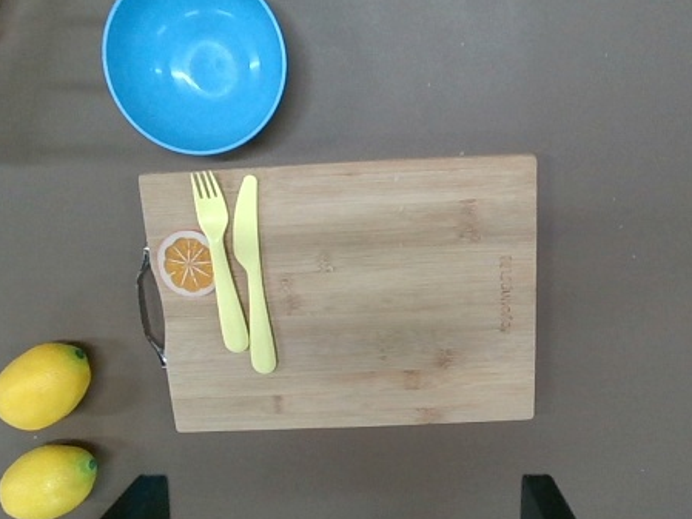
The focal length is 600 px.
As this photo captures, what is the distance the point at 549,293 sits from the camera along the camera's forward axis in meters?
0.515

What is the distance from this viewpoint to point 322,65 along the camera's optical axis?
0.486 meters

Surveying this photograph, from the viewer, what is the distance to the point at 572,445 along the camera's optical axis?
0.546 metres

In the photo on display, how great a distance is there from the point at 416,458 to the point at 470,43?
373mm

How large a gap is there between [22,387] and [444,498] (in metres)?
0.390

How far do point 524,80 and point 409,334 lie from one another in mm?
234

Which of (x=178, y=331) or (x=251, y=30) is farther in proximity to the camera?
(x=178, y=331)

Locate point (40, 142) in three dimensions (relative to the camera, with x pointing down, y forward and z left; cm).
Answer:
(-9.9, 52.0, 25.7)

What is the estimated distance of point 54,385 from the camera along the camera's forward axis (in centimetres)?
52.2

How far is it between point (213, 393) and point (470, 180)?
0.975 feet

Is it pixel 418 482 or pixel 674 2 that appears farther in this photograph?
pixel 418 482

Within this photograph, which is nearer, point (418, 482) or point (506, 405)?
point (506, 405)

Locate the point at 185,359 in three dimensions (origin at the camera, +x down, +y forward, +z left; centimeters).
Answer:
(9.0, 54.4, 14.3)

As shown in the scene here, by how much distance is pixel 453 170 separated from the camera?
19.10 inches

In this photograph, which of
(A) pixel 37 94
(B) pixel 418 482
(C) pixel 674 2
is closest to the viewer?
(C) pixel 674 2

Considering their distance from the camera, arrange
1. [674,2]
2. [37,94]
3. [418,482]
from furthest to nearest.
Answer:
[418,482] → [37,94] → [674,2]

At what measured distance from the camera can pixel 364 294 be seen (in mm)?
516

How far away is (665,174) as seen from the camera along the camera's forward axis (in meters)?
0.484

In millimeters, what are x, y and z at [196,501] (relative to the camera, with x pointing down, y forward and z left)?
(236, 590, 145)

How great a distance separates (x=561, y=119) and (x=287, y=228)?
245 mm

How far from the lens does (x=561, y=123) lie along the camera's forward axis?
48.1cm

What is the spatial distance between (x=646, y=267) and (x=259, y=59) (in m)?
0.368

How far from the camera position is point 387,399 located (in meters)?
0.538
